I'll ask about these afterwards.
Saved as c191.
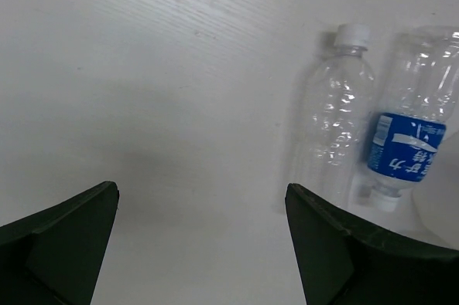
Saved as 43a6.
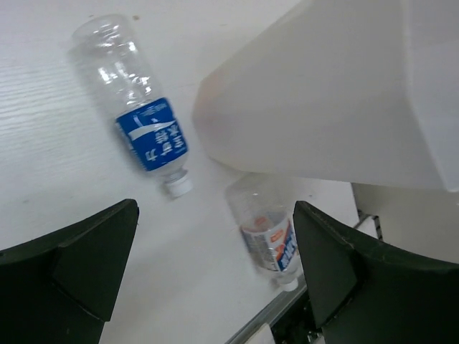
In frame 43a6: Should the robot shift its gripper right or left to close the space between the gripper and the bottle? left
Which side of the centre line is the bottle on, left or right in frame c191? right
